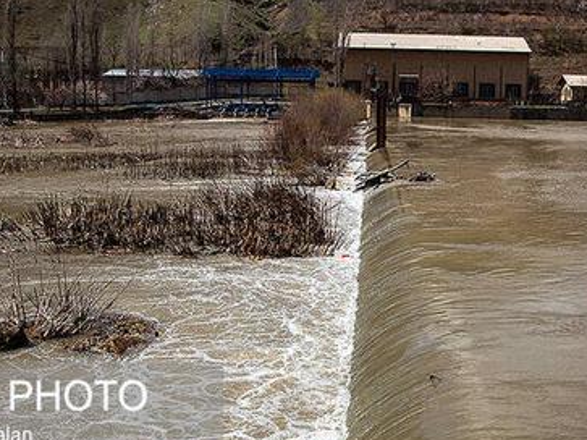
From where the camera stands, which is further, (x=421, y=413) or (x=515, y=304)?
(x=515, y=304)

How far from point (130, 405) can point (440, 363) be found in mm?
3429

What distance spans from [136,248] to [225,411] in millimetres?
7757

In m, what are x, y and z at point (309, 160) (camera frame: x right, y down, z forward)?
(0.55, -1.96, 27.31)

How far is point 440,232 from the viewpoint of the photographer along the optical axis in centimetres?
1444

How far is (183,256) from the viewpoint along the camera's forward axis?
15726mm

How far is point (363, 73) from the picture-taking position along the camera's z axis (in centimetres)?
7235

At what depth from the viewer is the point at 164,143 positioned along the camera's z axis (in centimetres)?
3934

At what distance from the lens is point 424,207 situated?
1718cm

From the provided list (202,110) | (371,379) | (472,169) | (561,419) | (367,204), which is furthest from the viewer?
(202,110)

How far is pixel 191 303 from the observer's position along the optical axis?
41.7 ft

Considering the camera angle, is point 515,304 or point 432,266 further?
point 432,266

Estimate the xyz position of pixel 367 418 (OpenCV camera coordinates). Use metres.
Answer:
(0.73, 1.92, 8.01)

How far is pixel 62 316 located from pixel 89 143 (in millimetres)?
28692

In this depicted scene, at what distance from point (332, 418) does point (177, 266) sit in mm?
7007

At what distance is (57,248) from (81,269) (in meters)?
1.64

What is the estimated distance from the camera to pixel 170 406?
9.09m

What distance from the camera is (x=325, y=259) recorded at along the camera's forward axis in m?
15.7

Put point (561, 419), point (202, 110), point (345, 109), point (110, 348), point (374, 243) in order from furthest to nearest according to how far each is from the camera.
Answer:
1. point (202, 110)
2. point (345, 109)
3. point (374, 243)
4. point (110, 348)
5. point (561, 419)

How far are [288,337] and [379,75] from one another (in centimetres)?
6274

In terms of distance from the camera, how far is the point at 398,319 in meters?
10.1

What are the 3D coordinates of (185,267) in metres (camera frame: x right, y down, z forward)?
(-1.90, 0.84, 14.96)

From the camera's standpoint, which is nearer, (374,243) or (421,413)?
(421,413)
